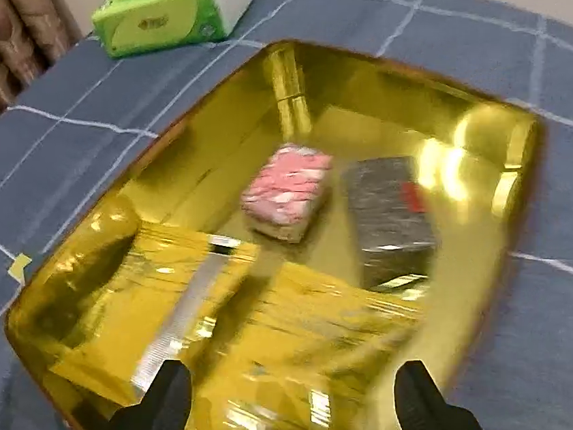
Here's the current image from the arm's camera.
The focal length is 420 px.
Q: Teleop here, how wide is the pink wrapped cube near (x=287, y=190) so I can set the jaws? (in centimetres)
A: approximately 3.7 centimetres
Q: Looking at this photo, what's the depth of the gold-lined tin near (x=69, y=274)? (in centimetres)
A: approximately 18.9 centimetres
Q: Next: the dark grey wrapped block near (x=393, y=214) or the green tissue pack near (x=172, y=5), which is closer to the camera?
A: the dark grey wrapped block
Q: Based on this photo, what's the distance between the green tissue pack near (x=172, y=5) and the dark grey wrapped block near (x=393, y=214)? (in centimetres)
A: approximately 28.6 centimetres
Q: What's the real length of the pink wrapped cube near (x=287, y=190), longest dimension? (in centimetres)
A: approximately 5.3 centimetres
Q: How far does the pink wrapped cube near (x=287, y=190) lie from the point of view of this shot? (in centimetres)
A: approximately 20.6 centimetres
